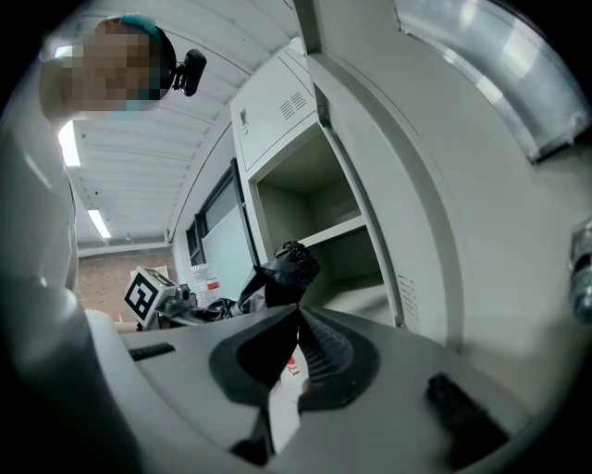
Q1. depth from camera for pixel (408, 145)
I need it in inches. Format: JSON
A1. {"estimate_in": 2.8}

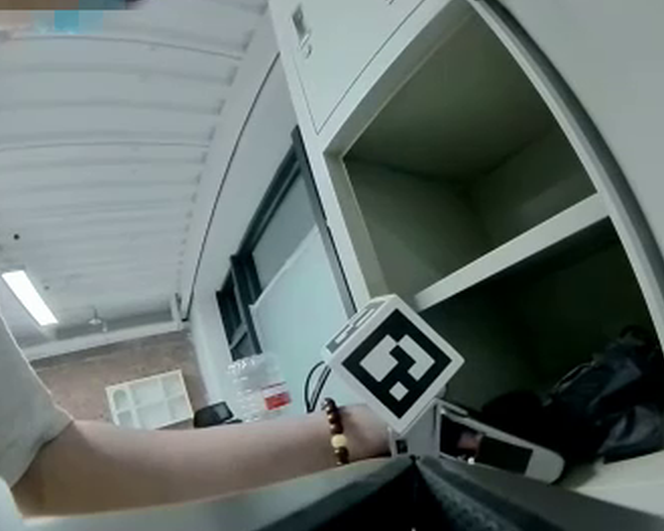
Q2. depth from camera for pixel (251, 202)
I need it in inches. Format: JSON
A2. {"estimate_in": 105.1}

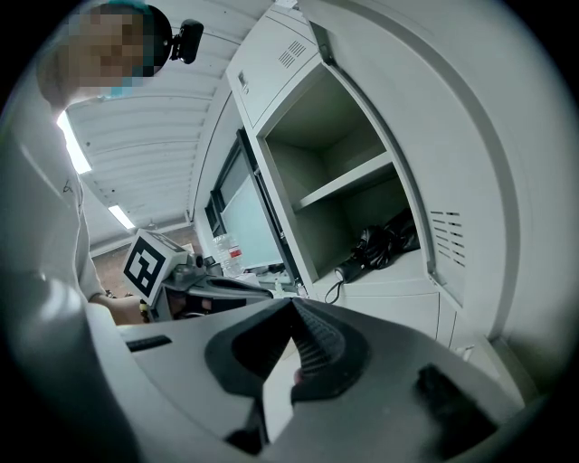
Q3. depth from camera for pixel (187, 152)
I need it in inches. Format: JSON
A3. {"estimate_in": 70.7}

